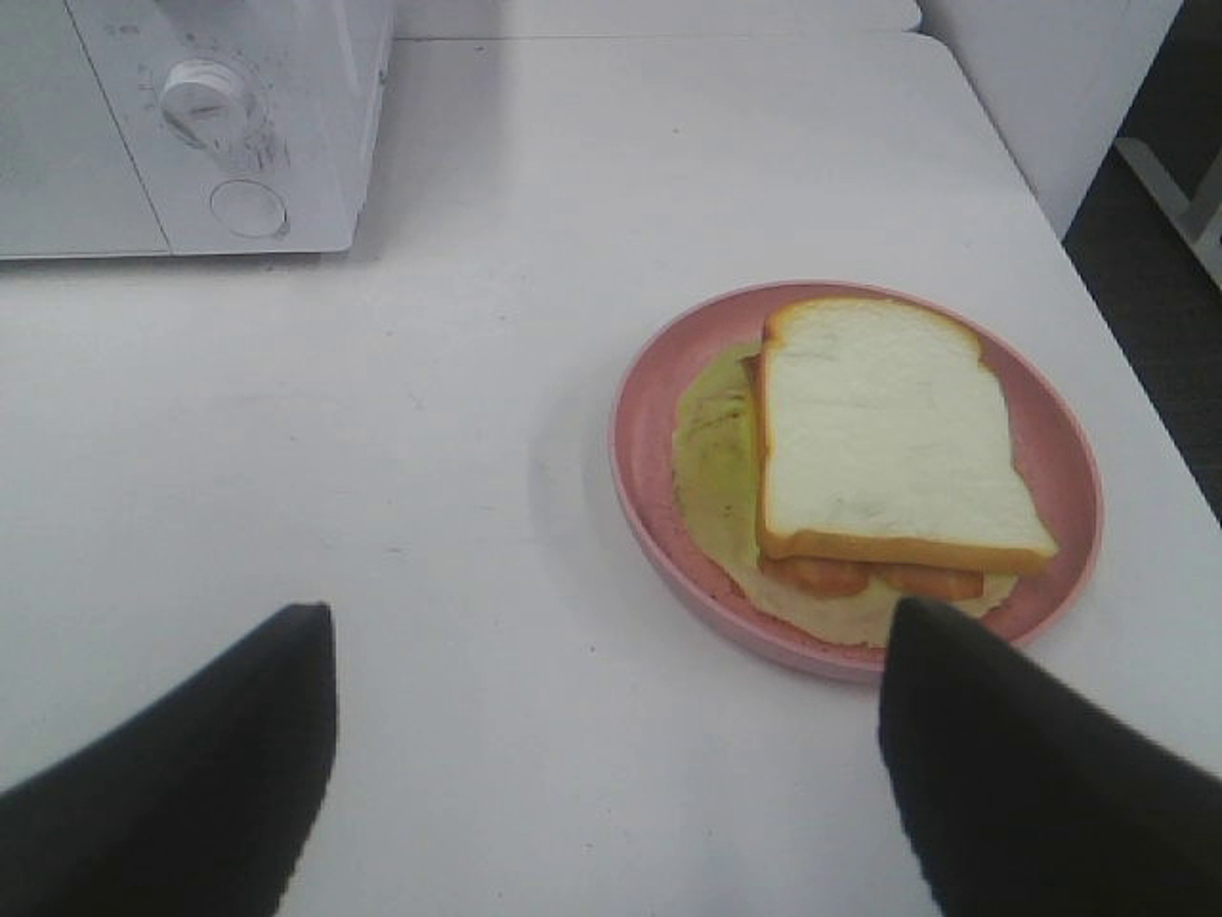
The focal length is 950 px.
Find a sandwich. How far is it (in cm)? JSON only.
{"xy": [846, 478], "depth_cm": 37.6}
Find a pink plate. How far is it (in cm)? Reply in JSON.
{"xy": [1054, 459], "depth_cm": 42.7}
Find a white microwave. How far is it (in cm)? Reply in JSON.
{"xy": [172, 125], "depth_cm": 42.6}
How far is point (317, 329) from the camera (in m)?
0.496
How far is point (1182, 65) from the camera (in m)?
2.065
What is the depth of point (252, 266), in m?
0.525
